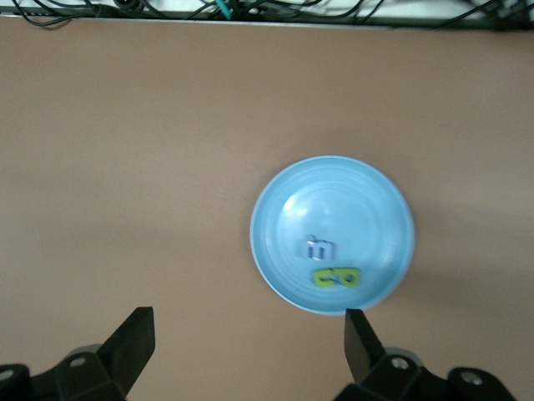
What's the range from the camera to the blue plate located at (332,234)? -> Looks like 16.8 in.
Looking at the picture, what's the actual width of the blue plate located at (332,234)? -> It's about 8.0 in across.
